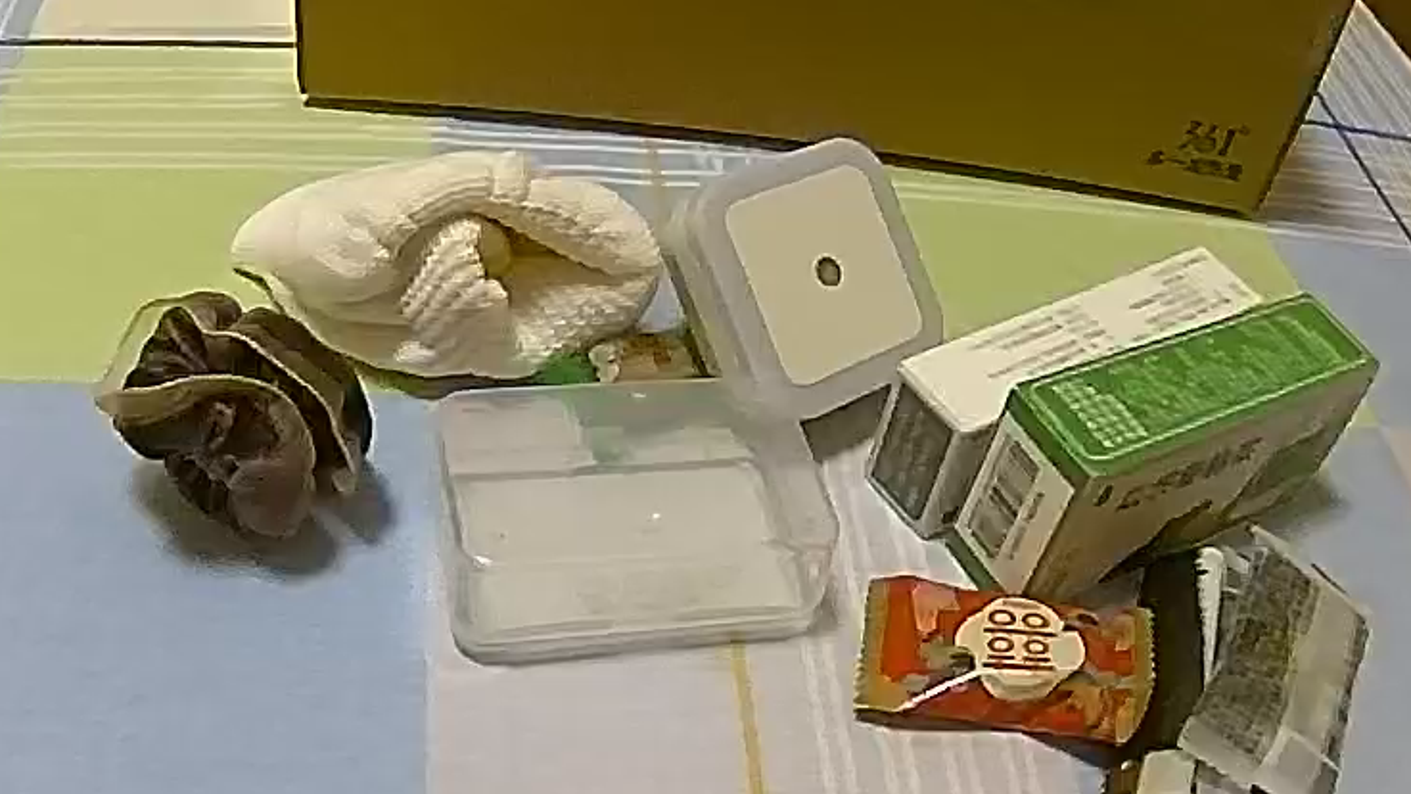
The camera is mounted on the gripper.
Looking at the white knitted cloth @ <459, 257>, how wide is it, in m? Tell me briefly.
0.055m
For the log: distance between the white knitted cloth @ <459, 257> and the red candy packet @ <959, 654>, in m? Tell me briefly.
0.148m or so.
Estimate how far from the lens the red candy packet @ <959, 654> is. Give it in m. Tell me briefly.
Close to 0.312m.
